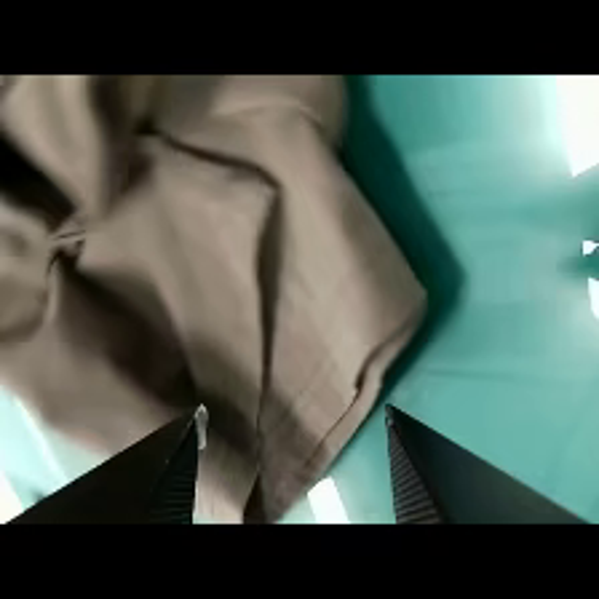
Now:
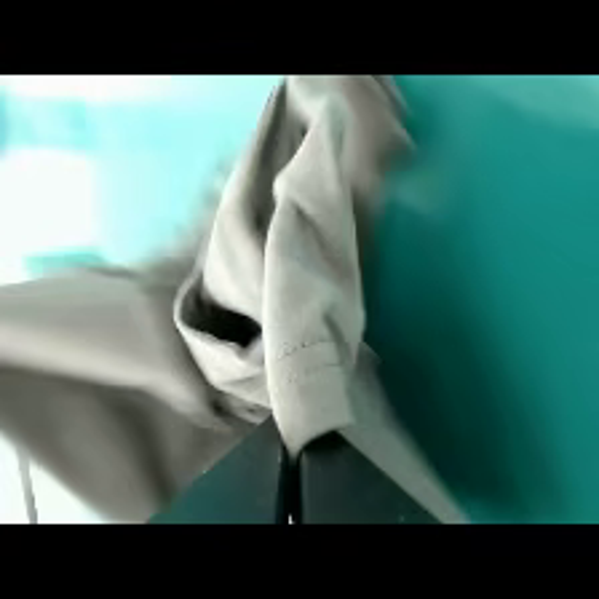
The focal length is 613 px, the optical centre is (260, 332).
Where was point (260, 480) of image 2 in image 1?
on the gripper
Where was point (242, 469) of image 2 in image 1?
on the gripper
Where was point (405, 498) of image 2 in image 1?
on the gripper
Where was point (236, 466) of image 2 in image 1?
on the gripper
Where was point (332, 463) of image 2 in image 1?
on the gripper
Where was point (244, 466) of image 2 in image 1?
on the gripper
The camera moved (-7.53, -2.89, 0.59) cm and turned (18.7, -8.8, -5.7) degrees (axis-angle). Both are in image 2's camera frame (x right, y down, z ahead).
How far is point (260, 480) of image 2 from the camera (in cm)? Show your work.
Match in image 1: it moves with the camera, so can't triangulate
Depth by eye ≈ 12.1 cm
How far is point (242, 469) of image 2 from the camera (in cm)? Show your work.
Match in image 1: it moves with the camera, so can't triangulate
Depth by eye ≈ 12.6 cm
